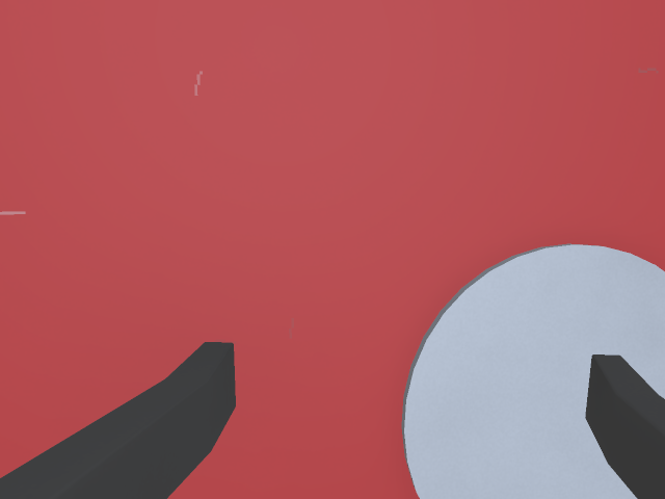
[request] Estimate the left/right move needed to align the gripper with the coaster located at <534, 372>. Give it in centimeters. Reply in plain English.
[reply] The side offset from the fingertips to the coaster located at <534, 372> works out to 3.0 centimeters right.
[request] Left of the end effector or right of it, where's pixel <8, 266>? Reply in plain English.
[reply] Measured against the claw, pixel <8, 266> lies left.
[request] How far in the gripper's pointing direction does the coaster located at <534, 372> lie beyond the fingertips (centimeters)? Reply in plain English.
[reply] The coaster located at <534, 372> lies ahead of the gripper tips, along the gripper axis, by 2.1 centimeters.
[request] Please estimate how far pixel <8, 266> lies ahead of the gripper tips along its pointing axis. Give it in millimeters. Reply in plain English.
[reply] The approach-axis offset between the TCP and pixel <8, 266> is 9 millimeters.
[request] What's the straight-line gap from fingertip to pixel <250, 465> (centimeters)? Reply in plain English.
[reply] The separation between the fingertips and pixel <250, 465> measures 4.7 centimeters.
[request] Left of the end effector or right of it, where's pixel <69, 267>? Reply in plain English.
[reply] For alignment with pixel <69, 267>, the direction of travel is left.
